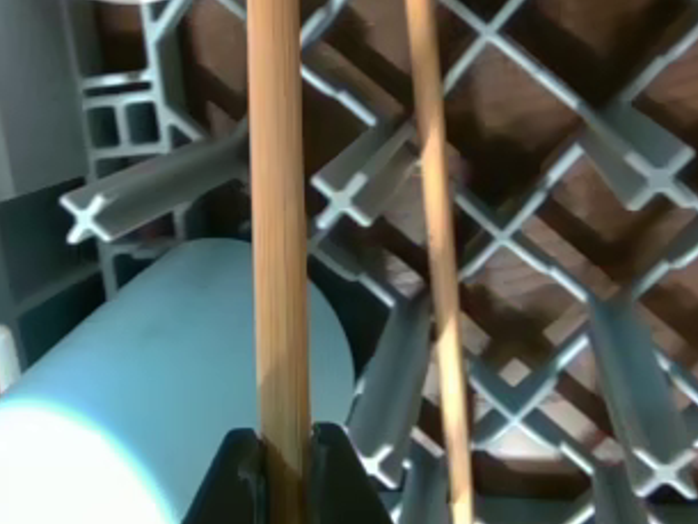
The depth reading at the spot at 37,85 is 20.2 centimeters.
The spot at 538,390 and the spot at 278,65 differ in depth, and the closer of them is the spot at 278,65.
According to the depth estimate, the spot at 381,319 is 22.6 centimeters from the camera.
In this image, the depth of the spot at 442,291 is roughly 19.9 centimeters.
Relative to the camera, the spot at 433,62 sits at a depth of 18.4 centimeters.
